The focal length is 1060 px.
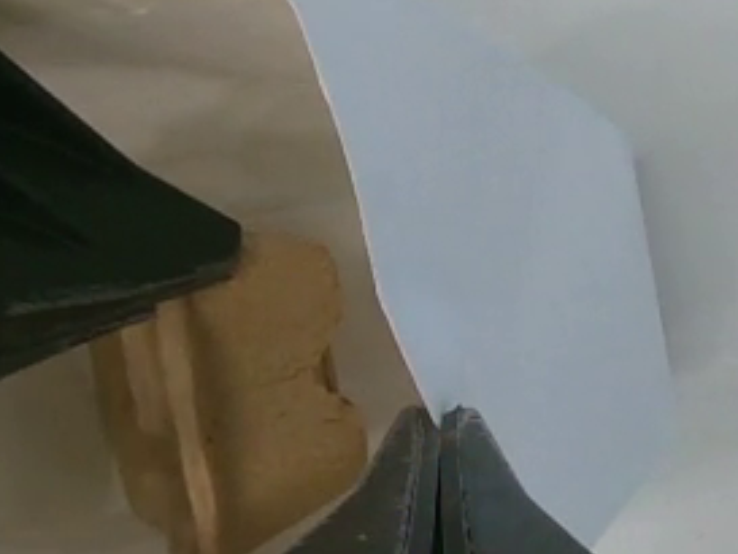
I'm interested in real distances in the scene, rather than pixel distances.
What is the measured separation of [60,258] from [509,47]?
0.953ft

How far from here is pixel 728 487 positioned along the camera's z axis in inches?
16.08

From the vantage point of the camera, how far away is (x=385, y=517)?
0.328 ft

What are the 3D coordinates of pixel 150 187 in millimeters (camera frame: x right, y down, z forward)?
(-46, -19, 230)

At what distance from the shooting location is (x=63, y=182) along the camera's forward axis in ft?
0.701

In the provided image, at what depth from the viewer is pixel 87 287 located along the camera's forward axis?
20.5 centimetres

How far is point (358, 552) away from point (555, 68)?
0.382 meters

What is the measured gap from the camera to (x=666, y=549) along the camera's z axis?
41.0cm

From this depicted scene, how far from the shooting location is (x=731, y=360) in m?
0.416

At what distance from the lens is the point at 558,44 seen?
0.449 metres

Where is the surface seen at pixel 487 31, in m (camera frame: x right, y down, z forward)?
(0.052, -0.106, 0.455)

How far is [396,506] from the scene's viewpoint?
103mm

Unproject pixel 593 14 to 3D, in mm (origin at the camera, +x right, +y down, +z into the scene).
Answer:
(96, -112, 448)

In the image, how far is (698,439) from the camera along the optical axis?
41.3 cm
